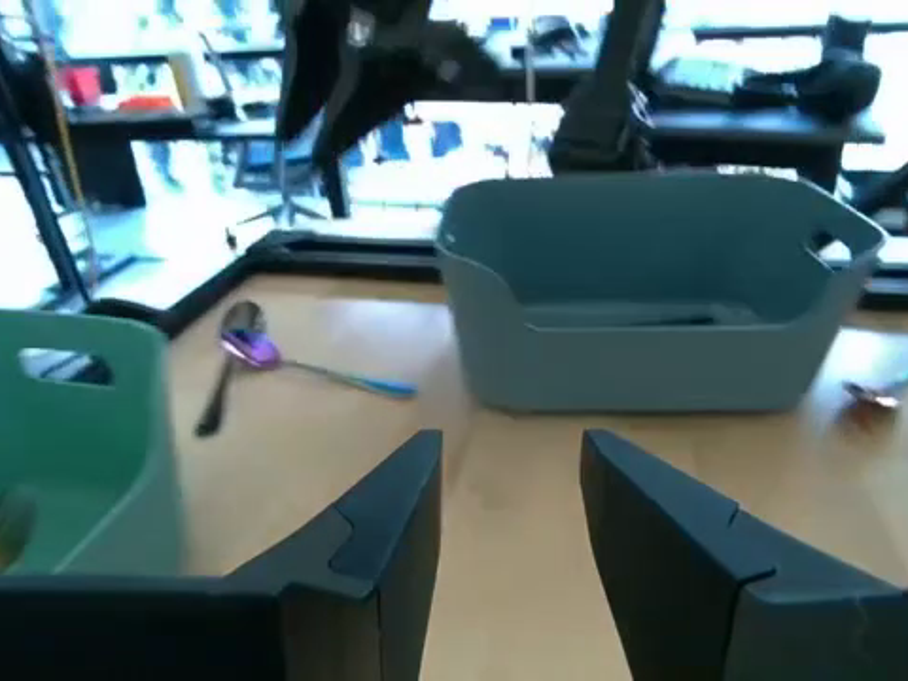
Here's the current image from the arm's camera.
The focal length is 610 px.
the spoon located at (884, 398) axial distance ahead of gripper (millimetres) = 278
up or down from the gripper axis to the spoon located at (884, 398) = down
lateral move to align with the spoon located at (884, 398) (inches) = 11.0 right
